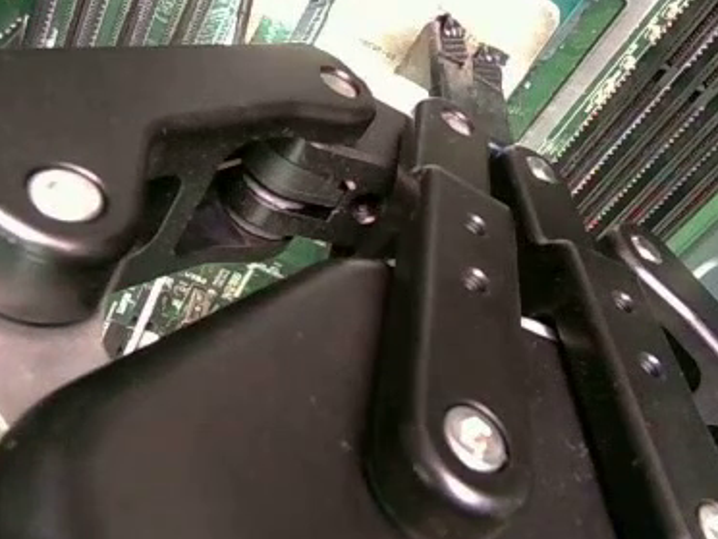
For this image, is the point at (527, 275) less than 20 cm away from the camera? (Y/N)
Y
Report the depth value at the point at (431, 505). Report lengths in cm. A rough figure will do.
That's 6 cm.
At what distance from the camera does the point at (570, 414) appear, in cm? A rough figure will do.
The depth is 9 cm.
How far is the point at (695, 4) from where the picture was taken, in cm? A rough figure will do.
15 cm, roughly.
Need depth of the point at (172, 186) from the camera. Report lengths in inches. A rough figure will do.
Estimated at 4 in.
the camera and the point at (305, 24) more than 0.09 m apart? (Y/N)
Y
